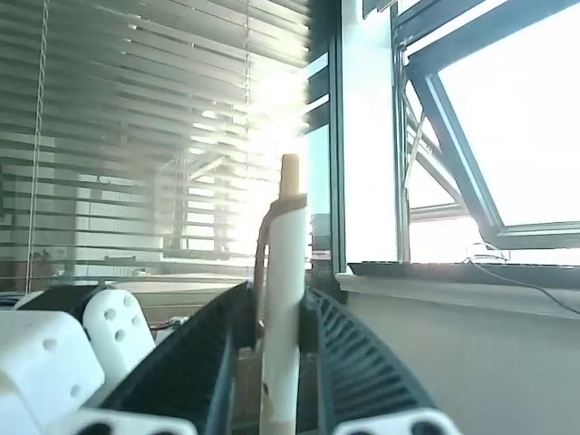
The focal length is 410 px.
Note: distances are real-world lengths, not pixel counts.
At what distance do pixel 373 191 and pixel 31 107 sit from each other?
1.975 ft

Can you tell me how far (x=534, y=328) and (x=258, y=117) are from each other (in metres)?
0.536

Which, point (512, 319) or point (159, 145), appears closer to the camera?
point (512, 319)

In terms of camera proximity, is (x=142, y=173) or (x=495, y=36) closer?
(x=142, y=173)

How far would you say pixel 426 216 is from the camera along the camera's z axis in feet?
4.194

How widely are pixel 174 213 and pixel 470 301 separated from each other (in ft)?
1.457

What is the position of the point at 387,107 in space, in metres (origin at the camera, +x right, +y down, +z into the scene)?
(0.190, -0.243, 0.898)

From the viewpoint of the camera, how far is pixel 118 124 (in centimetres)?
61.6

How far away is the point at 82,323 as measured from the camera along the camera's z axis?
137mm

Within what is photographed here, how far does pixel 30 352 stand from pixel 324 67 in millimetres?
807

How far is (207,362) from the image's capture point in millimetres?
91

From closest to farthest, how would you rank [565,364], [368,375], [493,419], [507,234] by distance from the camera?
[368,375] < [565,364] < [493,419] < [507,234]

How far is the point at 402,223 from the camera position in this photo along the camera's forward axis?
0.870 metres

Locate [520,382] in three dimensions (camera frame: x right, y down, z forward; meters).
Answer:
(0.252, 0.189, 0.469)

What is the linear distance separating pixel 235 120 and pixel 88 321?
2.017ft

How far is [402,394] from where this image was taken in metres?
0.083

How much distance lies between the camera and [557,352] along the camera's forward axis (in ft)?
1.417

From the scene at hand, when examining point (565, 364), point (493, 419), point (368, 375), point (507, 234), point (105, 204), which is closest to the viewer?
point (368, 375)

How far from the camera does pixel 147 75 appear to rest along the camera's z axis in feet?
2.122

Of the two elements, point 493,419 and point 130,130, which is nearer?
point 493,419

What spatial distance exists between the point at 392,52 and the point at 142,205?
64.2 cm

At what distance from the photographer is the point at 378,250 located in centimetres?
83.1

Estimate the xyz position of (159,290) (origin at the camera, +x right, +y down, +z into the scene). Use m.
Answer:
(-0.213, 0.109, 0.618)
